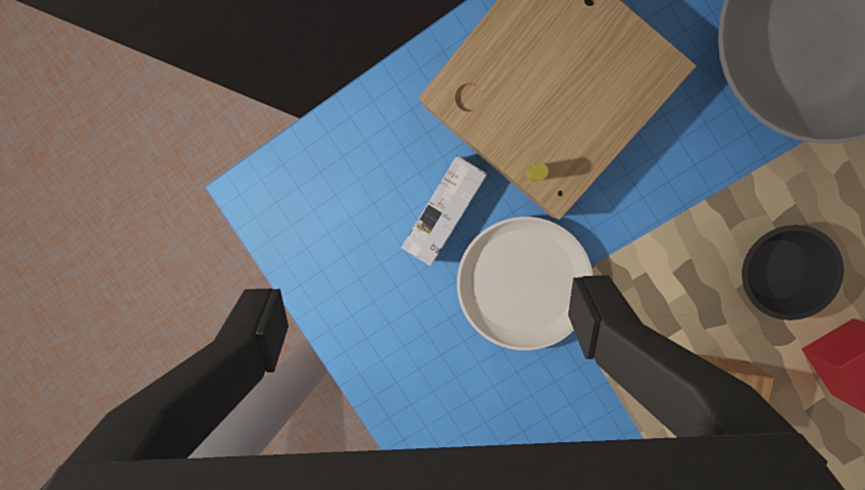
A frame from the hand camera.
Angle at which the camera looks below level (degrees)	82
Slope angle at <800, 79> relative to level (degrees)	0
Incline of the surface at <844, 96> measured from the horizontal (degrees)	35
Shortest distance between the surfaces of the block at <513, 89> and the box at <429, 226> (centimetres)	1
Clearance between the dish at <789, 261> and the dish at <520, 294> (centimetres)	12
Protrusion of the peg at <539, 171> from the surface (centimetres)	4
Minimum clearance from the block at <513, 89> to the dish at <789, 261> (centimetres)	13
